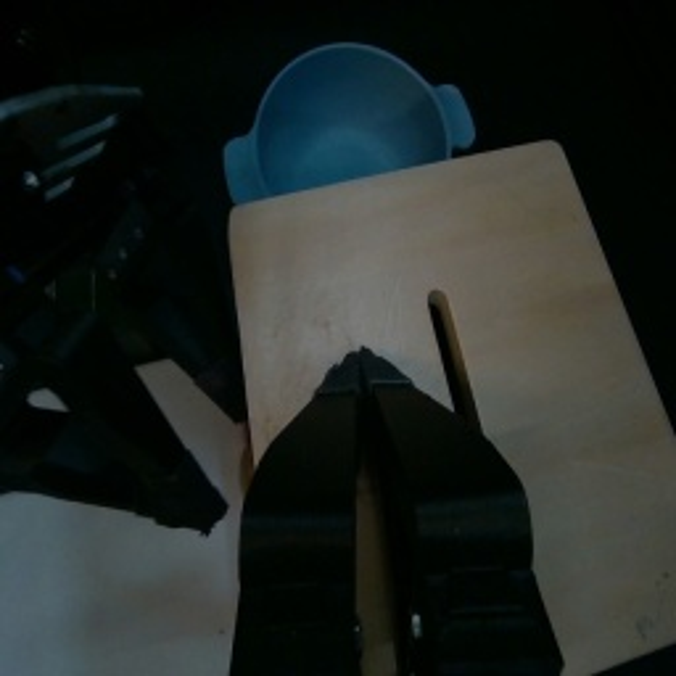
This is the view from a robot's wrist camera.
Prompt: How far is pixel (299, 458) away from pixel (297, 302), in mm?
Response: 62 mm or so.

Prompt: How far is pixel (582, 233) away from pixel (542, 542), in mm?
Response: 86 mm or so.

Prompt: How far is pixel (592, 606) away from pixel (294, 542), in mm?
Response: 101 mm or so.

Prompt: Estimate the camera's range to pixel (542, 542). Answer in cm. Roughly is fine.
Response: 12 cm.

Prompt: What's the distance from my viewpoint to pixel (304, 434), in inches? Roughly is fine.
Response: The camera is 4 in from pixel (304, 434).

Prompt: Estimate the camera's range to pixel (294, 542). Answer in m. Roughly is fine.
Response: Pixel (294, 542) sits about 0.07 m away.

